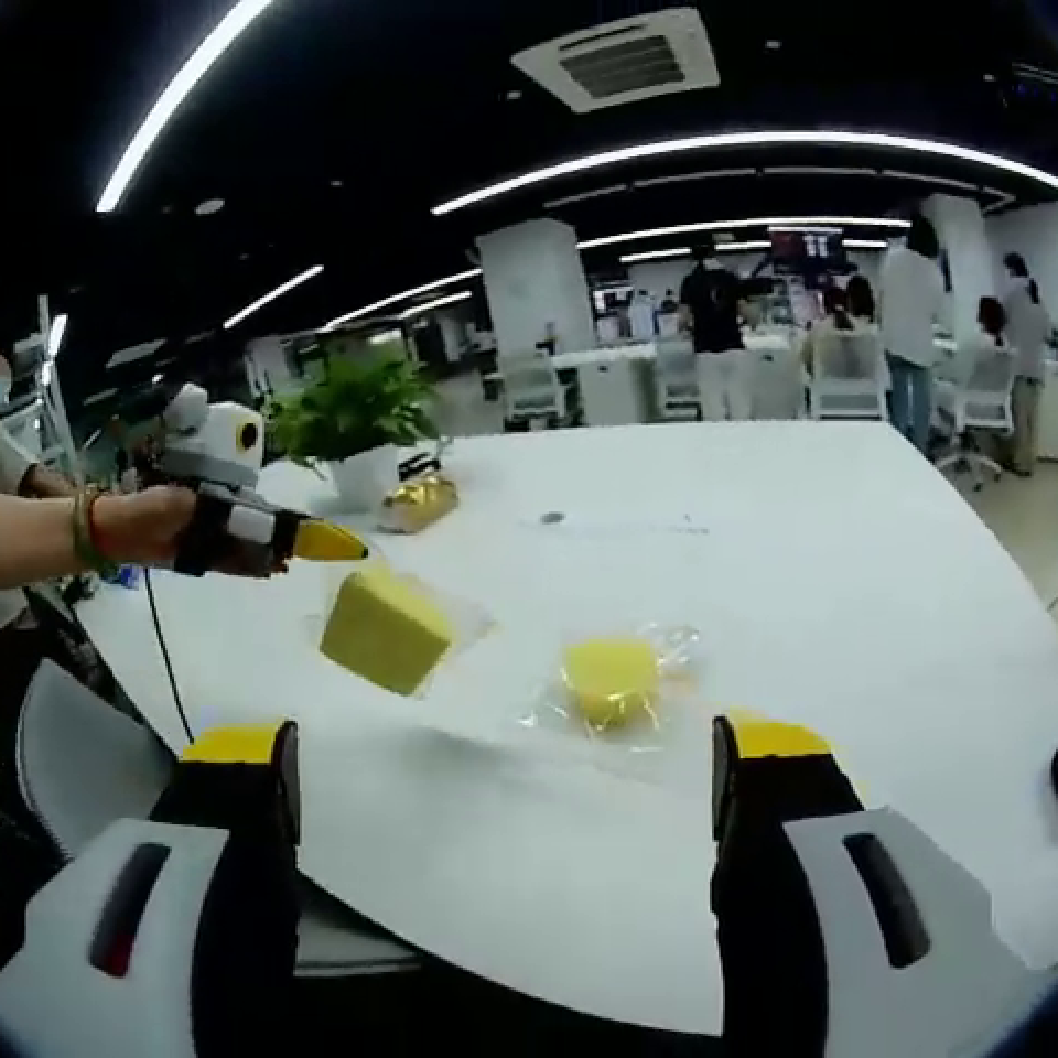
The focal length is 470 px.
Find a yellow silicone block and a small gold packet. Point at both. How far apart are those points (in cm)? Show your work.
Yellow silicone block: at (391, 633), depth ≈ 30.9 cm
Small gold packet: at (424, 497), depth ≈ 83.0 cm
Difference in the image plane ≈ 13.8 cm
Depth difference = 83.0 − 30.9 = 52.1 cm
Total distance = √(difference in the image plane² + depth difference²) = √(13.8² + 52.1²) = 53.9 cm
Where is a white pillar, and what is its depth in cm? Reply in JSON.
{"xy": [536, 285], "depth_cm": 517.9}
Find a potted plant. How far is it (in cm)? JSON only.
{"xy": [347, 424], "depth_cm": 88.4}
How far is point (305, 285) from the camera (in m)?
5.008
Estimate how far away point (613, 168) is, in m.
3.886
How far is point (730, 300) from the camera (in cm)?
240.4
